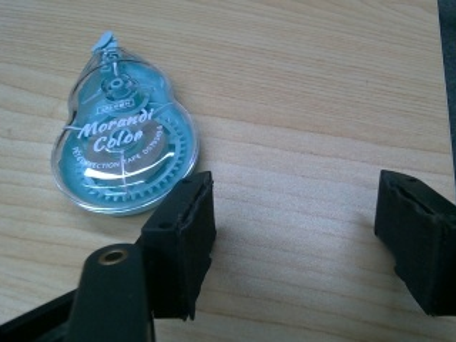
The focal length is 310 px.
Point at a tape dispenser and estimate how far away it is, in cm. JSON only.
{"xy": [124, 140], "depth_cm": 10.9}
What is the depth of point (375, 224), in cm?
10.8
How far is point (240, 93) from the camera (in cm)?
14.4
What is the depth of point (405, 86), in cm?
14.6
